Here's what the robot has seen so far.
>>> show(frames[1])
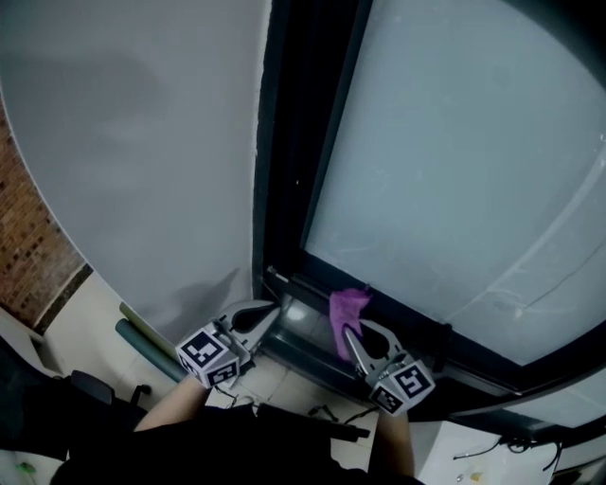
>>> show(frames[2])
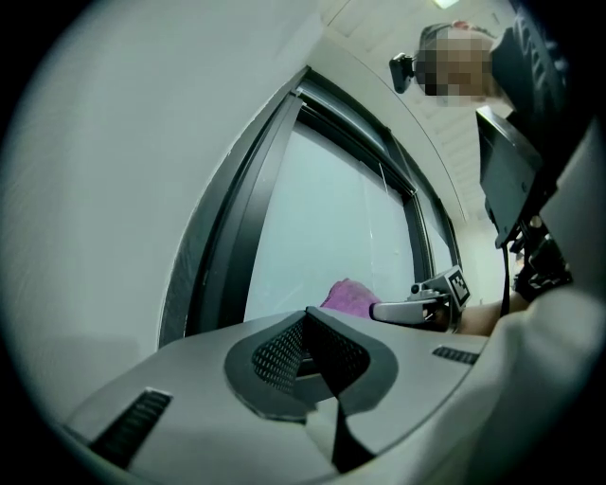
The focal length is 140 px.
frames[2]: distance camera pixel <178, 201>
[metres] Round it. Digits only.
0.15
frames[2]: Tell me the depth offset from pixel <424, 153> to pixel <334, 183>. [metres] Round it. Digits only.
-0.79
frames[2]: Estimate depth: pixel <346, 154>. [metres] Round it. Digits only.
0.59
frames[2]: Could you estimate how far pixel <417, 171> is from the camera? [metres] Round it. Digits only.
1.43
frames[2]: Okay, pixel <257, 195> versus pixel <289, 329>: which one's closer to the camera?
pixel <289, 329>
